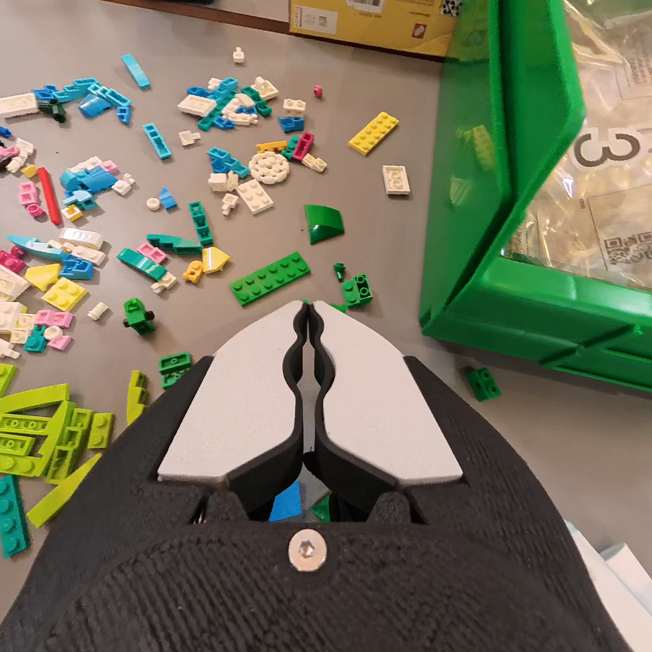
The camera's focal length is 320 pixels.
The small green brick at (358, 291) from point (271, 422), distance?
Roughly 12.9 cm.
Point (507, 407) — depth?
Point (507, 407) sits about 18.5 cm away.
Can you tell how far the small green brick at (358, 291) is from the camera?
Maybe 19.2 cm.
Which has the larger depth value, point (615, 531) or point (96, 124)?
Point (96, 124), by depth.
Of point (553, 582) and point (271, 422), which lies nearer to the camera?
Point (553, 582) is closest.
